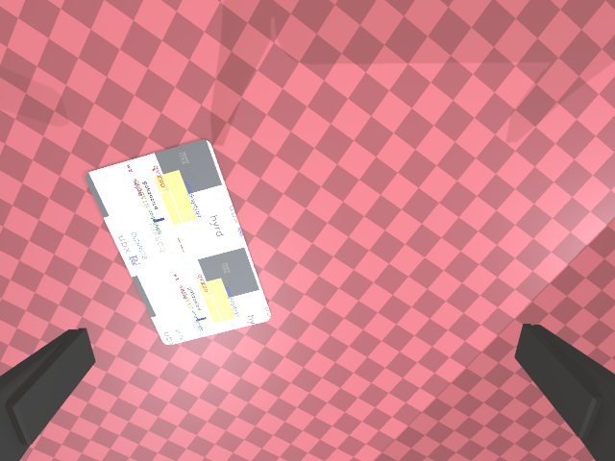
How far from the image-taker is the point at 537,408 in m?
0.19

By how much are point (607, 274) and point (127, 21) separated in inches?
8.91

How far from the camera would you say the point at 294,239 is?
15.5 cm

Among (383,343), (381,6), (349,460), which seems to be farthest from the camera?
(349,460)

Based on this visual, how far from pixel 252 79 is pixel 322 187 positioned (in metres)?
0.05

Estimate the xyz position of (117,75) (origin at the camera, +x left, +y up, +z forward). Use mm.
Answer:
(71, 58, 133)

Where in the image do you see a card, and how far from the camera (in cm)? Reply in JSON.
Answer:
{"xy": [181, 241], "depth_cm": 15.3}

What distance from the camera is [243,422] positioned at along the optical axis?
187 mm

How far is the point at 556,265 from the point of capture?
160 mm

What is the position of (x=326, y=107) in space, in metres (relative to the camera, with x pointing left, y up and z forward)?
(-0.007, 0.048, 0.138)

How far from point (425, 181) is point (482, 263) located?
4.8 centimetres

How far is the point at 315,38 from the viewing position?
130 millimetres

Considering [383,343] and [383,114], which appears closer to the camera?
[383,114]

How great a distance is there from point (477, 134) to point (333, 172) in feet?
0.19

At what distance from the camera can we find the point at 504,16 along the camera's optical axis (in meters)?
0.13

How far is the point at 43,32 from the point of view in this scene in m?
0.13

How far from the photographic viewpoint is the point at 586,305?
6.59 inches

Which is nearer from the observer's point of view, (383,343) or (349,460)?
(383,343)
